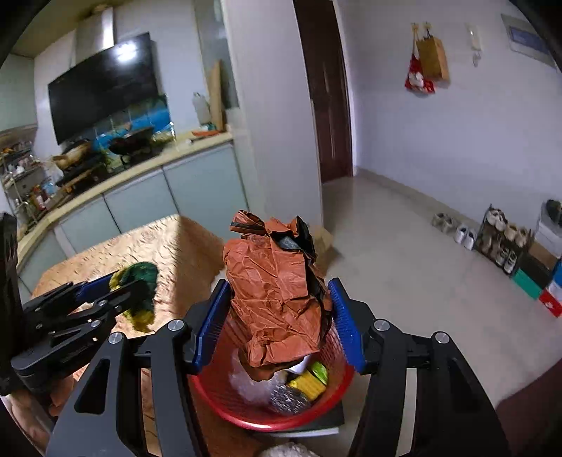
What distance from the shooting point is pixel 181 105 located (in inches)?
48.72

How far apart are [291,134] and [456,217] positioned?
145.0 centimetres

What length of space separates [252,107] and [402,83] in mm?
1409

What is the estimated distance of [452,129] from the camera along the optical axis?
1.06 metres

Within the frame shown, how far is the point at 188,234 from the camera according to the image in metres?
0.56

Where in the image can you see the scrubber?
[139,278]

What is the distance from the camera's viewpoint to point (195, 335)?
0.225ft

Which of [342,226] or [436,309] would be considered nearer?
[436,309]

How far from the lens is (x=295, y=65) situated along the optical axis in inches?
28.02

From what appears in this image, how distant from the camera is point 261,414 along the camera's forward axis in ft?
0.72

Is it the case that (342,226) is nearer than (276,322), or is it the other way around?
(276,322)

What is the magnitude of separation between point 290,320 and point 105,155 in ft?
5.68

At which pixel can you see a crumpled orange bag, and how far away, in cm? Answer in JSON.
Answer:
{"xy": [278, 295], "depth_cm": 9.5}

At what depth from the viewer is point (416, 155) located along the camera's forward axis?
1.49 m

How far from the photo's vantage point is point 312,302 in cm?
9.3

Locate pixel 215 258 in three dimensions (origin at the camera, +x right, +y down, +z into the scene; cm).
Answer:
(-20.6, 8.8, 67.8)

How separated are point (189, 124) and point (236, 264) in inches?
62.52

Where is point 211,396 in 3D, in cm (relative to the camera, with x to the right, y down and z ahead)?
(-7.7, 18.8, 18.4)

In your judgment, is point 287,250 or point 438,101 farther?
point 438,101
